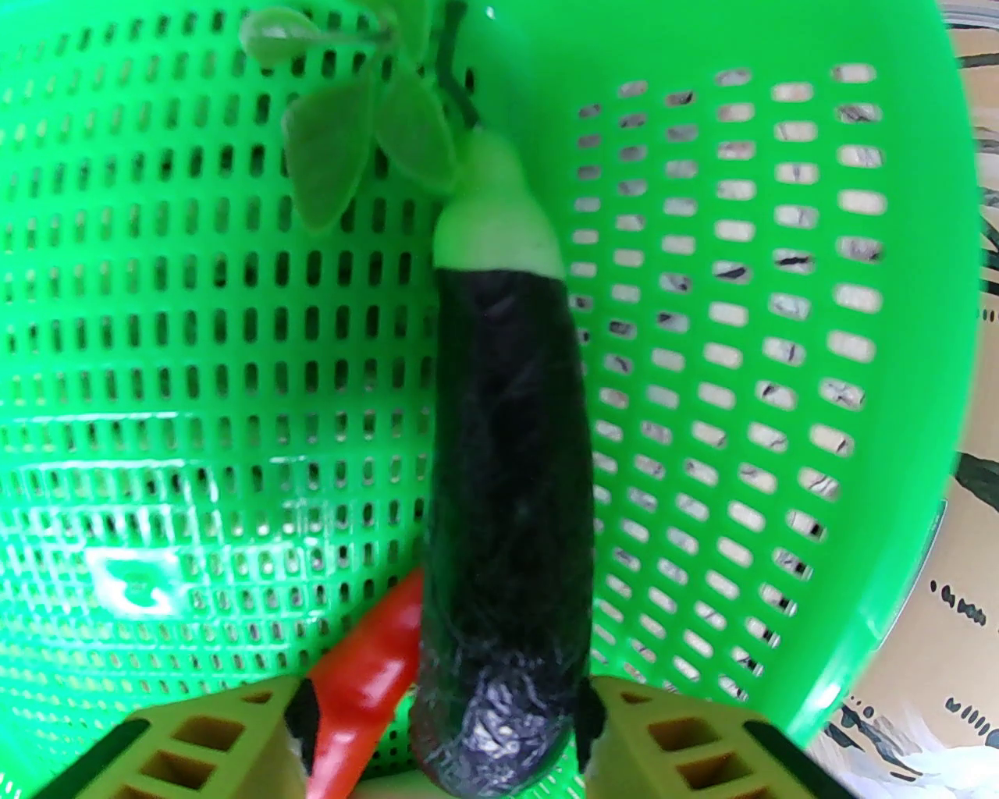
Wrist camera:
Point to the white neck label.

Not found.

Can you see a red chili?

Yes.

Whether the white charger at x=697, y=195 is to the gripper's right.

No white charger visible.

